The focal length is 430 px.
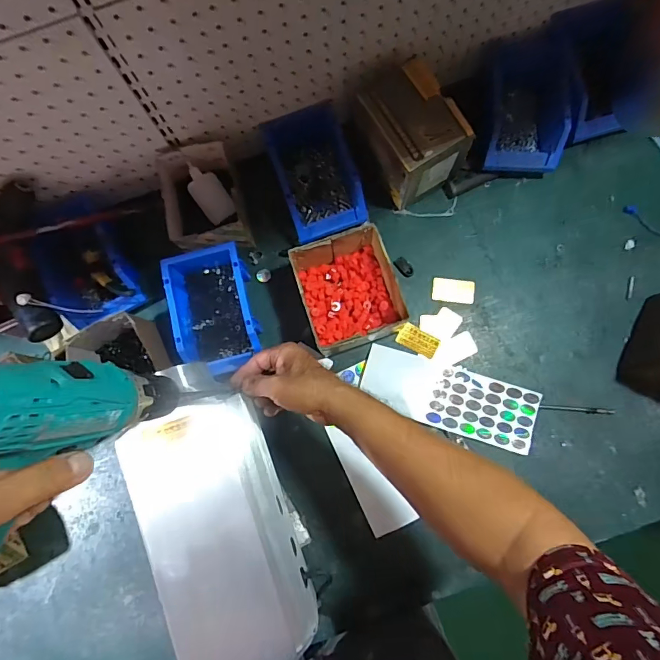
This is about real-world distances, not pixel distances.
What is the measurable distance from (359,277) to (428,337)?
14.1 centimetres

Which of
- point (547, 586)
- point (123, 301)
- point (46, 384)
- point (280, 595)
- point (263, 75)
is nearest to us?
point (46, 384)

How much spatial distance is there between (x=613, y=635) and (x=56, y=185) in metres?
0.79

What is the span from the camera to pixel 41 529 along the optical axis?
0.65m

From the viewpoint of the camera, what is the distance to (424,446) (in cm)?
40.1

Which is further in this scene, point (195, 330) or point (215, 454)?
point (195, 330)

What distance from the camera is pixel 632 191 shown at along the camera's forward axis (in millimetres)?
679

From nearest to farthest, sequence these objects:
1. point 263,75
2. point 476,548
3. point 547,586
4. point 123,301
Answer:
point 547,586 < point 476,548 < point 263,75 < point 123,301

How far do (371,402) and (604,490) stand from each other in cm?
42.9

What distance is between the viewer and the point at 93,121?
0.56m

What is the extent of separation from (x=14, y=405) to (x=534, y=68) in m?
0.79

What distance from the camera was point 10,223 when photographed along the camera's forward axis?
62.6 centimetres

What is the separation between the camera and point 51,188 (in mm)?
642

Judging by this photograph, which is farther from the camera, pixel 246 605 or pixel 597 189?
pixel 597 189

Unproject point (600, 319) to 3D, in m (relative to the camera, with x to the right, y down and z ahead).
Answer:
(0.416, -0.015, 0.659)

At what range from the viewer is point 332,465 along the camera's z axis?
25.28 inches

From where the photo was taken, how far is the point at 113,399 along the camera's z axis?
30.1cm

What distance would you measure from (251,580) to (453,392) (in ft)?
1.24

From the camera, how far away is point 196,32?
487mm

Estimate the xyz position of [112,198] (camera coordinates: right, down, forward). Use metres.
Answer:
(-0.349, -0.211, 0.696)

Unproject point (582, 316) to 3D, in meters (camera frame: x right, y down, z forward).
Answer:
(0.392, -0.021, 0.665)

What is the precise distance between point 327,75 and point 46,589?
0.86 metres

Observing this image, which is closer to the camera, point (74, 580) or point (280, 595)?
point (280, 595)
